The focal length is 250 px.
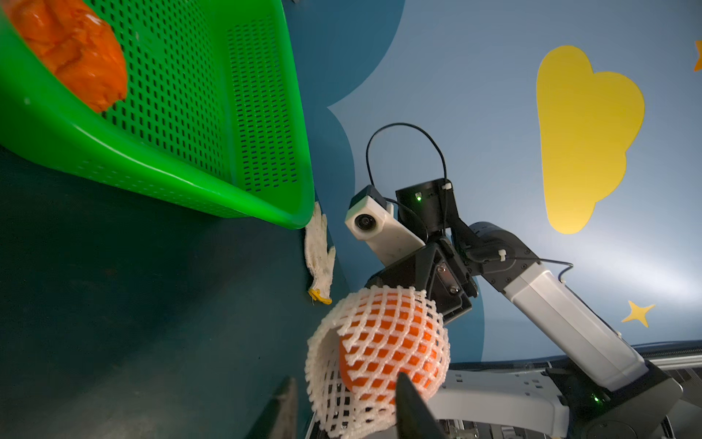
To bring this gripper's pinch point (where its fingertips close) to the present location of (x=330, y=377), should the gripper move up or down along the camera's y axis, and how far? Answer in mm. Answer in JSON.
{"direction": "down", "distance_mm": 27}

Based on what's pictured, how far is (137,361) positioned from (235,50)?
34.7 cm

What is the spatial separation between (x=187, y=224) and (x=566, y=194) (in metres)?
0.696

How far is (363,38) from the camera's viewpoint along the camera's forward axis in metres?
0.527

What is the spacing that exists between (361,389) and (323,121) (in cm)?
56.4

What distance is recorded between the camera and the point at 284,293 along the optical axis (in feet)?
1.186

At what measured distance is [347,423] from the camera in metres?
0.134

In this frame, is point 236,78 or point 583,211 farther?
point 583,211

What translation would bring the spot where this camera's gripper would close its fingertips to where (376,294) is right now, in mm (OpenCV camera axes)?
(18, -15, 58)

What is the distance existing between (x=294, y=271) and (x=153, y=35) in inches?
11.95

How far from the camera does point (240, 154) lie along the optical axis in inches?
12.11

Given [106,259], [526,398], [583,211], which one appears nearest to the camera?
[106,259]

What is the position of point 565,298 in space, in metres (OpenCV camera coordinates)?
(0.260, 0.071, 0.292)

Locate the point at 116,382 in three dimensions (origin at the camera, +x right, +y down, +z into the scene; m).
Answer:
(-0.152, 0.091, 0.161)

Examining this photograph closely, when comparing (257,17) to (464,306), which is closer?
(464,306)

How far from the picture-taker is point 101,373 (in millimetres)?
155

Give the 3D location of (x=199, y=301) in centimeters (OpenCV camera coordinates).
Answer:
(-13.8, 5.9, 23.0)

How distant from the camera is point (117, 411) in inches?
6.23

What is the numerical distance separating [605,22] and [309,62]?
56.2 cm

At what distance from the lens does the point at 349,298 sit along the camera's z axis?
0.522 ft

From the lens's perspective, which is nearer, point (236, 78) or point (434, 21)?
point (236, 78)

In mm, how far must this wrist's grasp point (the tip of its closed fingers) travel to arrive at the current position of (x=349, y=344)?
36

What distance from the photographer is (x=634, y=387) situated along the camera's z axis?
28.9 centimetres

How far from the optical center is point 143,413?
0.170 m

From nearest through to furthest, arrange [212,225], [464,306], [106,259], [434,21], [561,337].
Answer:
[106,259], [464,306], [212,225], [561,337], [434,21]

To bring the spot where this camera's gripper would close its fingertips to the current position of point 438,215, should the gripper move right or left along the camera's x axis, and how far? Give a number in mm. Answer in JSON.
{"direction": "right", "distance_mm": 114}

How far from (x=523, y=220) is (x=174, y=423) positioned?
26.41 inches
